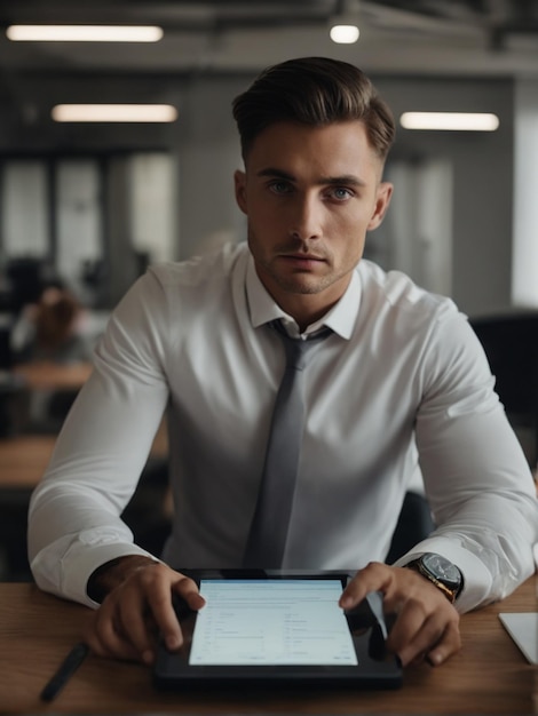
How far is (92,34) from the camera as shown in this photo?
5.50 m

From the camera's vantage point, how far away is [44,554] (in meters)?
1.19

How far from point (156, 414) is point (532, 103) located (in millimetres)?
5252

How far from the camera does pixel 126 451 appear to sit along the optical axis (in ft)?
4.70

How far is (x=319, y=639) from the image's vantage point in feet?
2.94

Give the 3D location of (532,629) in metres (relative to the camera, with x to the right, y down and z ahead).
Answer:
(0.30, 0.31, 1.01)

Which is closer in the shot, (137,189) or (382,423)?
(382,423)

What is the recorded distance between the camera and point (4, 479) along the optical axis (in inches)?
94.3

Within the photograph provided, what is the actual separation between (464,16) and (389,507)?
480cm

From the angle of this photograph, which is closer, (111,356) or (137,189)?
(111,356)

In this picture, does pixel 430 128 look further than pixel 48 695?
Yes

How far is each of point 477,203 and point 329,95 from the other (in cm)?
472

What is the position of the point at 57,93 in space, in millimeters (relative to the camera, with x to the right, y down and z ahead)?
(-1393, -1748, 5750)

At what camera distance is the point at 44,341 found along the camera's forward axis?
4789 mm

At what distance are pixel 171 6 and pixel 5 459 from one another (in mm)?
3741

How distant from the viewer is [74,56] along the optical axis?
5652 millimetres

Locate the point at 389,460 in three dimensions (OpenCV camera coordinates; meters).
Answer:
(0.22, 0.19, 1.58)

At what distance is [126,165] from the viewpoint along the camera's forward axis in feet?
19.3

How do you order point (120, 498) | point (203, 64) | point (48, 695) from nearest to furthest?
point (48, 695), point (120, 498), point (203, 64)

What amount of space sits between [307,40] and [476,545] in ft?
15.6

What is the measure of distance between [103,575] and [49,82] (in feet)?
17.1

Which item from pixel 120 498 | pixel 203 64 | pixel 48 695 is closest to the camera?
pixel 48 695

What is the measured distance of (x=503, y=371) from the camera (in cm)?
242
